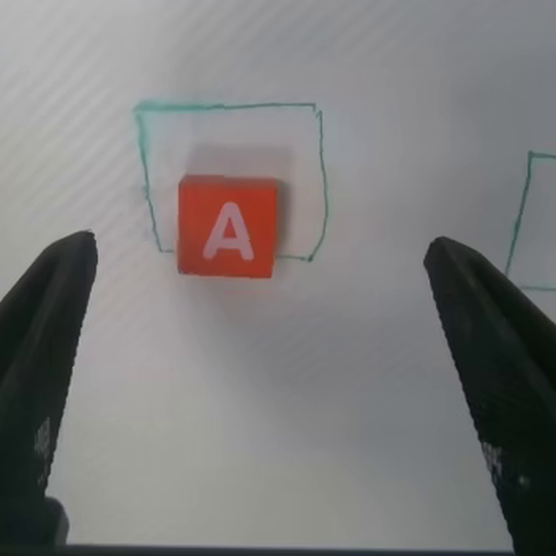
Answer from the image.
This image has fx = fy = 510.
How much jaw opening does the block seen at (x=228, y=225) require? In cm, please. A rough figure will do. 3 cm
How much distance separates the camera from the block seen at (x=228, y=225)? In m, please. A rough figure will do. 0.16 m
